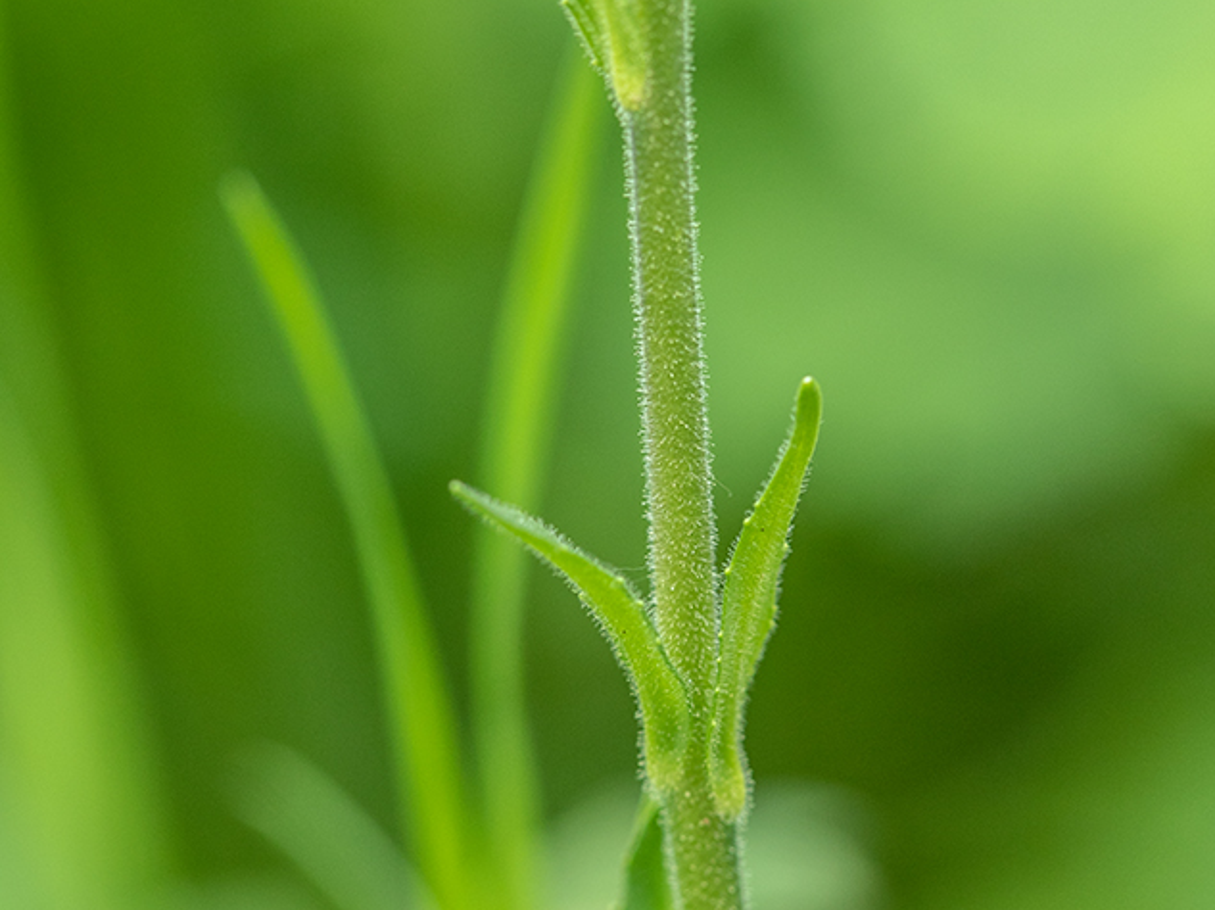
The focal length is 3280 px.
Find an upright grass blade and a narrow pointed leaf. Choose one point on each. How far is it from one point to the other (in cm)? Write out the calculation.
Upright grass blade: pixel (526, 455), depth ≈ 17.8 cm
Narrow pointed leaf: pixel (379, 561), depth ≈ 17.4 cm
Gap in the image plane ≈ 1.0 cm
Depth gap = 17.8 - 17.4 = 0.4 cm
Total distance = √(gap in the image plane² + depth gap²) = √(1.0² + 0.4²) = 1.1 cm
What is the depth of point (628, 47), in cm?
11.5
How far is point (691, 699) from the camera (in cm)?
11.7
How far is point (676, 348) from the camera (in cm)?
11.3
